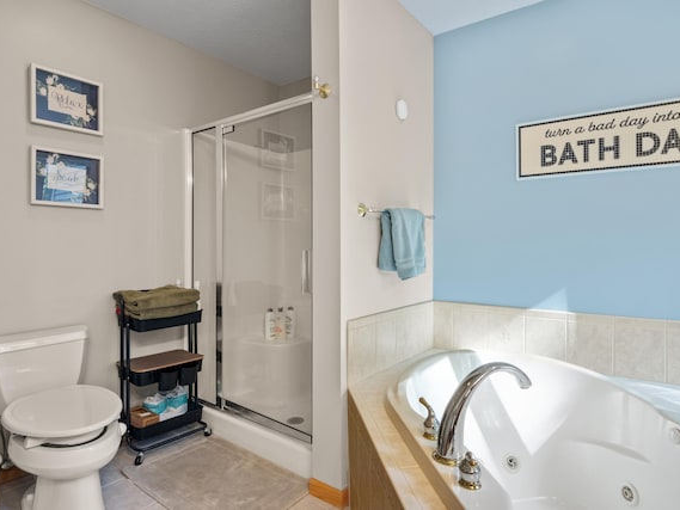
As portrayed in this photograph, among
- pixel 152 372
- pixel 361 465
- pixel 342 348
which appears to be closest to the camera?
pixel 361 465

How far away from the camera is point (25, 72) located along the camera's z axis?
1997 mm

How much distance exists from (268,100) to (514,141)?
77.9 inches

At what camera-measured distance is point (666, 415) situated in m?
1.47

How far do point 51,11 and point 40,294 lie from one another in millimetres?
1493

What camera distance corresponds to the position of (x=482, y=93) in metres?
2.33

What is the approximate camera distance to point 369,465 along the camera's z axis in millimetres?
1390

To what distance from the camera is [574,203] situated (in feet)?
6.74

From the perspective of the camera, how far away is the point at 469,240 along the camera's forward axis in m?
2.39

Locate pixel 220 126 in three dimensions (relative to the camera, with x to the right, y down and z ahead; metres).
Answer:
(-0.75, -0.81, 2.51)

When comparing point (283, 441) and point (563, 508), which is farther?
point (283, 441)

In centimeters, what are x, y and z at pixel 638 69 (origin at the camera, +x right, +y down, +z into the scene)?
(141, -87, 189)

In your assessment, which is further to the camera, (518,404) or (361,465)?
(518,404)

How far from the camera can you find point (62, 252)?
2.14 m

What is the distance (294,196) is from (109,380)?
1.54 meters

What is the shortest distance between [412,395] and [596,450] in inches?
30.5

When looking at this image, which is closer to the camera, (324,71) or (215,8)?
(324,71)

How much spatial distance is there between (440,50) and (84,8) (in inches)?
81.5

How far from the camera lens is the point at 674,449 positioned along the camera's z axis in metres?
1.41

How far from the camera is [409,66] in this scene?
7.41 ft

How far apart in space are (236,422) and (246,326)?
550 millimetres

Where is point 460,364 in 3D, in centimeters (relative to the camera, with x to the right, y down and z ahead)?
(67, 61, 220)

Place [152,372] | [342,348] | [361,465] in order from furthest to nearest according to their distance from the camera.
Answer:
[152,372], [342,348], [361,465]
